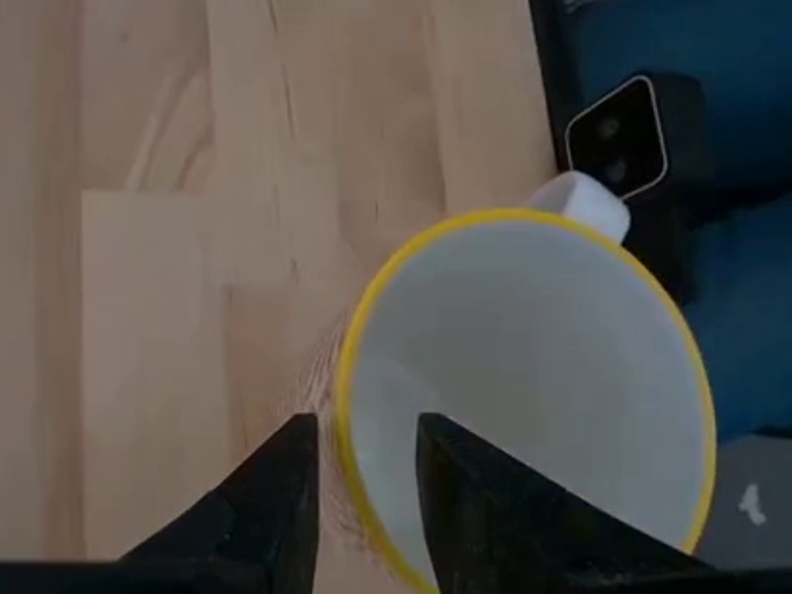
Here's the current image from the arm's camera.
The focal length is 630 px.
Prompt: image from the wrist: is it up or down to get on the mug
Tell me briefly.
Response: Camera frame says up.

Prompt: In the approach direction, what's the distance between the fingertips and the mug? Report lengths in m. Tell me briefly.
Response: About 0.038 metres, forward only.

Prompt: Is the gripper currently to the right of the mug, so that it must move left? (yes/no)
Response: No.

